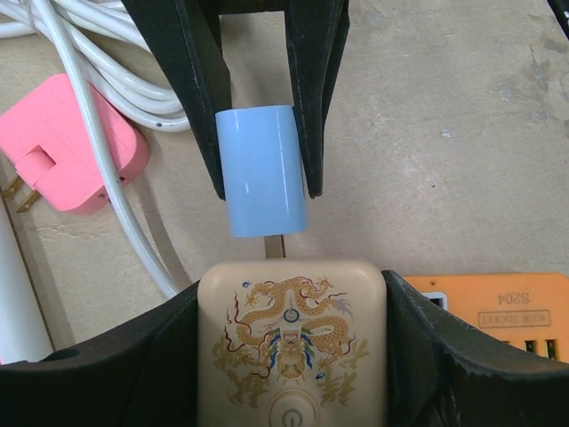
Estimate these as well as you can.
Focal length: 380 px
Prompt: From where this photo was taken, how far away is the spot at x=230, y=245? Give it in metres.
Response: In camera coordinates, the spot at x=230, y=245 has a depth of 0.21 metres.

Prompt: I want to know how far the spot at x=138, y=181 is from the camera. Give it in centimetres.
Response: The distance from the camera to the spot at x=138, y=181 is 22 centimetres.

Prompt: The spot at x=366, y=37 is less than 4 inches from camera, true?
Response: no

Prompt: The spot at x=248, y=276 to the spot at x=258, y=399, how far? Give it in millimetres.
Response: The real-world distance between the spot at x=248, y=276 and the spot at x=258, y=399 is approximately 34 millimetres.

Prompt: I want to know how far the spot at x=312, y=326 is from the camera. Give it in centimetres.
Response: Seen from the camera, the spot at x=312, y=326 lies at a depth of 11 centimetres.

